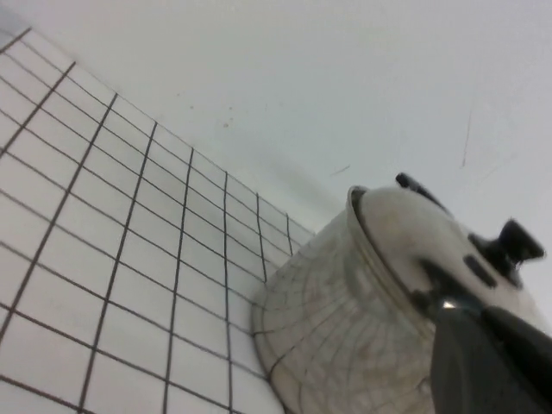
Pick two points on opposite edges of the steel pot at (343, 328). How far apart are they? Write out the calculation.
True size ≈ 20.2 cm
Edges: (272, 387), (479, 236)
Apparent size = √((479 − 272)² + (387 − 236)²) = 256 px
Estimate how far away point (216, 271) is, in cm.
45.6
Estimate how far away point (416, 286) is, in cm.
34.1
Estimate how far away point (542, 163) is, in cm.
67.0
